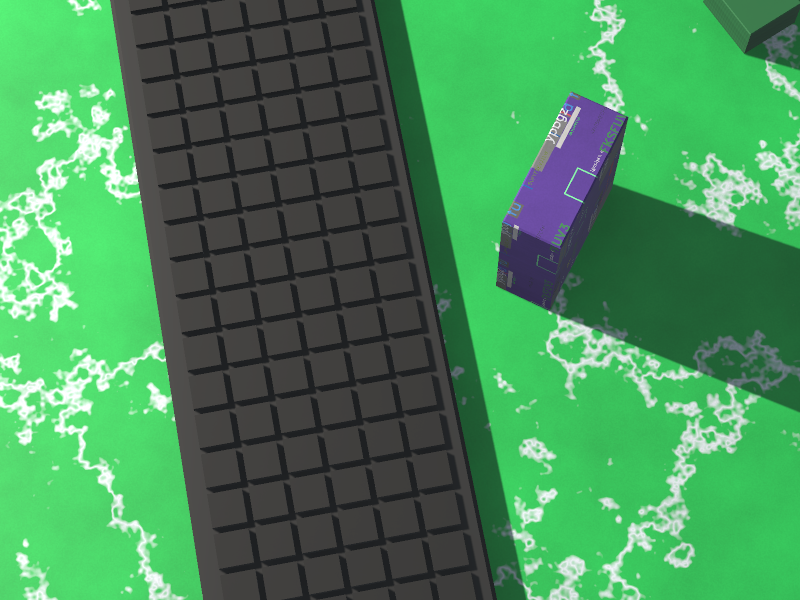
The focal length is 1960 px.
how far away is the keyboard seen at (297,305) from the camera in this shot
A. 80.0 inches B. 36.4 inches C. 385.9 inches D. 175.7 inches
B.
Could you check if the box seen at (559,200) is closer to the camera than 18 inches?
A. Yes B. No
B.
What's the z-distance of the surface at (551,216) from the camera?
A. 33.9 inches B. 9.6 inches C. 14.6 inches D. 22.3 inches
A.
